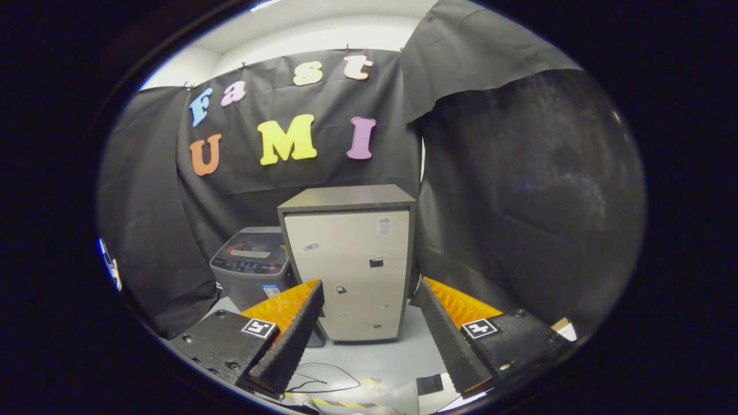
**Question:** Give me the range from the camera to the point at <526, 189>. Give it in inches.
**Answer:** 15 in

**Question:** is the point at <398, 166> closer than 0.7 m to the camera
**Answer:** no

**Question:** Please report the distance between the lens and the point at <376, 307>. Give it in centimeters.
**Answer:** 41 cm

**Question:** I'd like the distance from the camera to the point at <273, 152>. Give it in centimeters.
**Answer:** 84 cm

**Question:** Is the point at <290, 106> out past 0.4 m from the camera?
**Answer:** yes

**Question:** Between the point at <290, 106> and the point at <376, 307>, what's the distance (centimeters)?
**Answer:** 110 cm

